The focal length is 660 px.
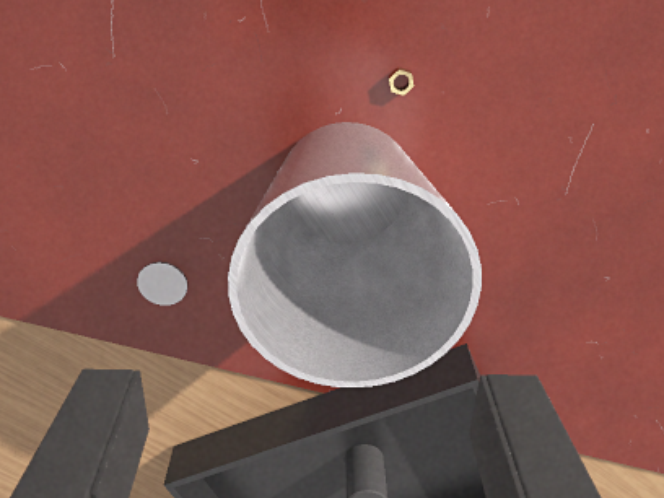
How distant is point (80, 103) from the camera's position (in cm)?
28.8

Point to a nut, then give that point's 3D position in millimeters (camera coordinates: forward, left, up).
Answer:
[404, 88], at (284, -30, 68)

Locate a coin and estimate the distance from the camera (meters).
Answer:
[161,283], 0.331 meters

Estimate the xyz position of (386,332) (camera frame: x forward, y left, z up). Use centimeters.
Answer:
(26.7, -2.2, -3.4)

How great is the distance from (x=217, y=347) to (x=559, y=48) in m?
0.220

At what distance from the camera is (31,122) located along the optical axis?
0.957 feet

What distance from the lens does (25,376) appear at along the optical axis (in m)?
0.364

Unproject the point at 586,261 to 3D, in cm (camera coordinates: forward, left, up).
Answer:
(33.1, -12.6, -0.6)

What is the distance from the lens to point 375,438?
1.259ft

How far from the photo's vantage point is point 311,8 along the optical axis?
271 millimetres

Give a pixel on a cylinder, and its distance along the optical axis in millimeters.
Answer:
(365, 482), 360 millimeters

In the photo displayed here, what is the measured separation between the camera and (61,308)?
0.340 metres

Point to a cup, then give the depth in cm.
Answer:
(353, 264), 30.6 cm

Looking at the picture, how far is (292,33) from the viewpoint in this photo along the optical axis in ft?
0.904

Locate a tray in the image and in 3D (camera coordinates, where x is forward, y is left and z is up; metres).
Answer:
(305, 495), at (0.407, 0.017, -0.154)

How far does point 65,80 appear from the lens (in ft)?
0.929
